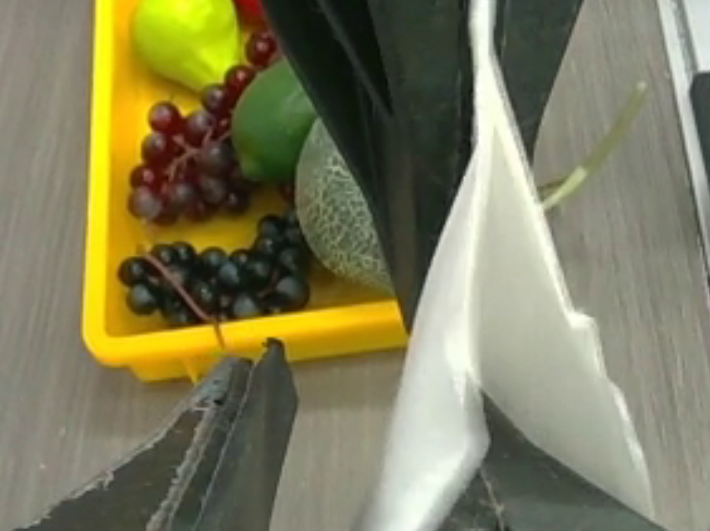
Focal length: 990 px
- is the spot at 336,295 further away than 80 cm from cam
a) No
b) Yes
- a
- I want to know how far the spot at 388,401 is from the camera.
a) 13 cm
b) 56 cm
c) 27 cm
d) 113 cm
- b
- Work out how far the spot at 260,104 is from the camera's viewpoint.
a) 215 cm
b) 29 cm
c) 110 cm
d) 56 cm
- d
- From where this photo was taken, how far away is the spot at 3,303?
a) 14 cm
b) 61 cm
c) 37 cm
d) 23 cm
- b
